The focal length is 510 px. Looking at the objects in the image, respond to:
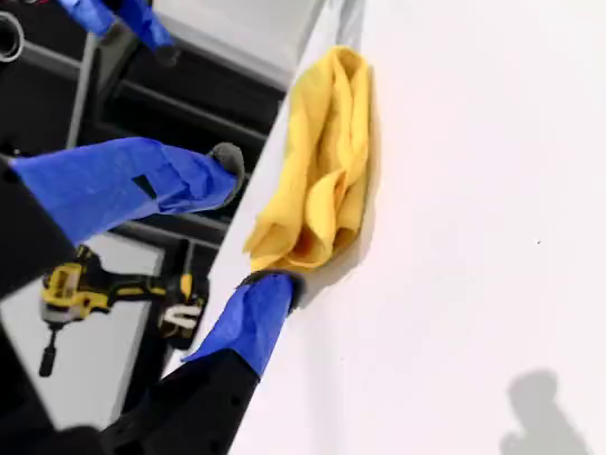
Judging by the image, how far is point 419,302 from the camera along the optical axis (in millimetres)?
222

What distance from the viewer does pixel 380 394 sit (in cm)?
22.8

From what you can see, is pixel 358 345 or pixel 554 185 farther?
pixel 358 345

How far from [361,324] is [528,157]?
12.4 cm

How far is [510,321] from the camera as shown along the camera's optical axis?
0.169 m

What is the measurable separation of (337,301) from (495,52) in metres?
0.159

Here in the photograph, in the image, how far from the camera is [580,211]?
0.156 m

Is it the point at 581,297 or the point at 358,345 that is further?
the point at 358,345

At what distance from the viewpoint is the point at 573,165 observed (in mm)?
164

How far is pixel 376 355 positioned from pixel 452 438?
69mm

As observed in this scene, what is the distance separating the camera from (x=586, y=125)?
164 mm

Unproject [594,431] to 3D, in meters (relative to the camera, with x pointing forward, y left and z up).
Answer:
(0.131, -0.077, -0.054)

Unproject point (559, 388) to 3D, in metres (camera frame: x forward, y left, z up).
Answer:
(0.144, -0.074, -0.047)

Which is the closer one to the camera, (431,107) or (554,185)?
(554,185)

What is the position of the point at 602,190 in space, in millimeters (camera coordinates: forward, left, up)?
(151, -91, 11)

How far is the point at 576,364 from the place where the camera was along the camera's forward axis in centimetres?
14.1

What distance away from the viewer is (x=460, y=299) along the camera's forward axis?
19.7 cm

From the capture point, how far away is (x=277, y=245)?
1.009ft

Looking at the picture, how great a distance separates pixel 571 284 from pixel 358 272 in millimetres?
148

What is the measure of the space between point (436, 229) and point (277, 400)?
0.611 ft

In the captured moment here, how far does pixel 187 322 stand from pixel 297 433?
1.574 ft
